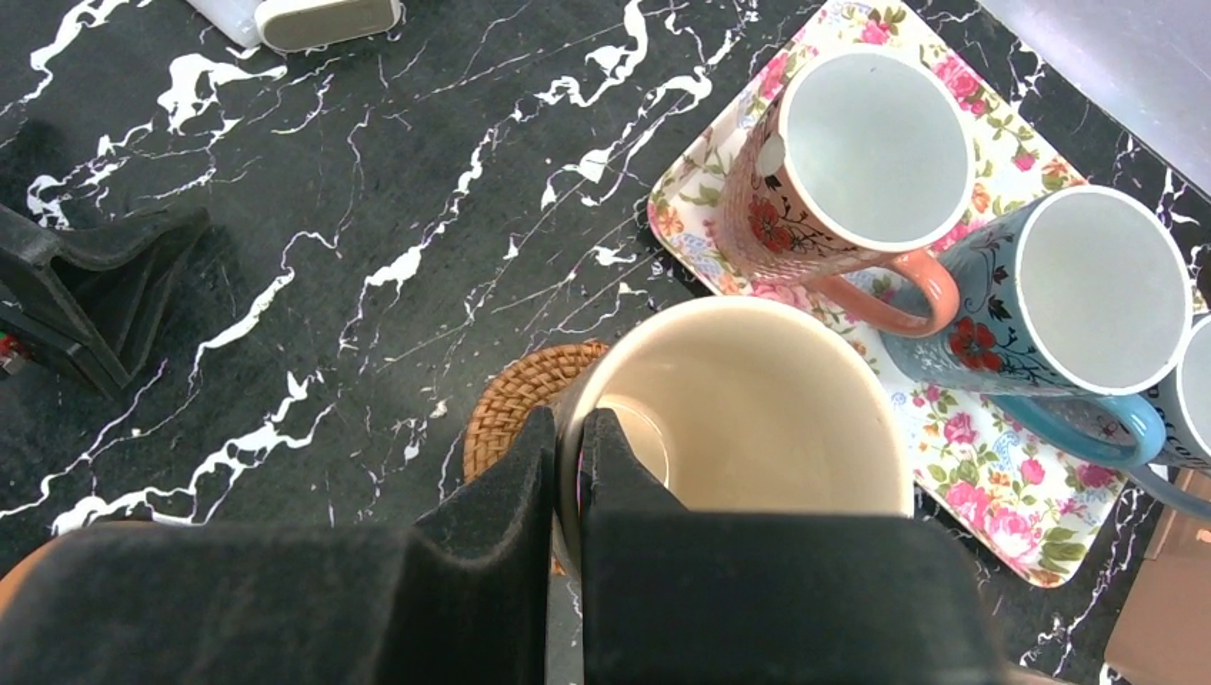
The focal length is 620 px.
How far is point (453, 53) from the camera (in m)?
0.309
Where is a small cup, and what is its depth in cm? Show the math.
Position in the image: (851, 177)
Endpoints: (822, 293), (910, 61)
Span in pixels = sqrt((910 - 822)^2 + (293 - 61)^2) = 248 px
Physical span: about 10.9 cm
Distance from the camera = focal length * physical span / span in pixels = 620 * 10.9 / 248 = 27.2 cm
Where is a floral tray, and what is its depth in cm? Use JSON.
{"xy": [1031, 498], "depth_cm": 33.6}
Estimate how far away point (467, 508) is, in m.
0.085
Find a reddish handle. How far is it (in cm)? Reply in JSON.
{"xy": [914, 264], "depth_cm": 24.7}
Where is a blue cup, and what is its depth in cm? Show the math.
Position in the image: (1070, 327)
Endpoints: (1011, 414), (1117, 193)
Span in pixels = sqrt((1117 - 1011)^2 + (414 - 193)^2) = 245 px
Physical span: about 11.1 cm
Distance from the camera = focal length * physical span / span in pixels = 620 * 11.1 / 245 = 28.1 cm
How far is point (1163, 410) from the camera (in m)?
0.258
